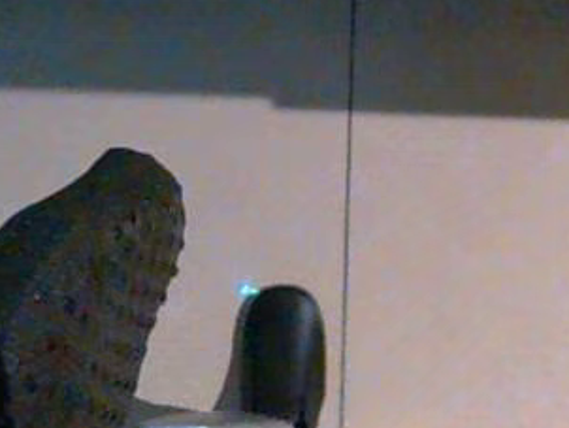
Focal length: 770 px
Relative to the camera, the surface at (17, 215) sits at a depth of 0.083 m.
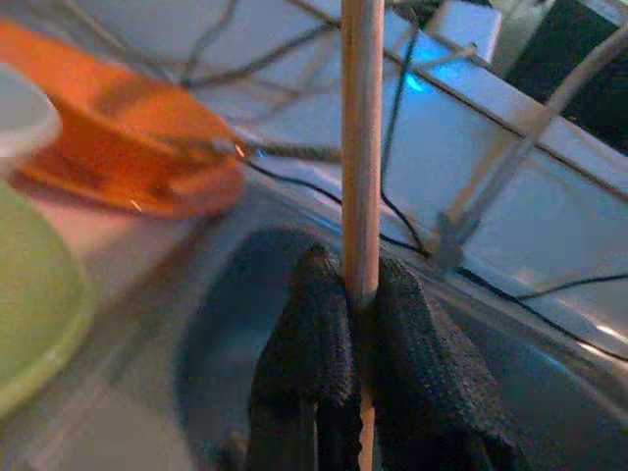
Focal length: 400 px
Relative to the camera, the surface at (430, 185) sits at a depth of 0.487 m.
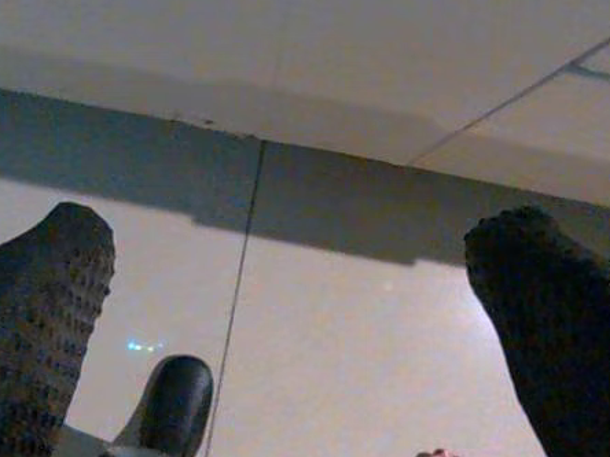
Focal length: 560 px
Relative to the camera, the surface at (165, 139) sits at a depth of 0.638 m.
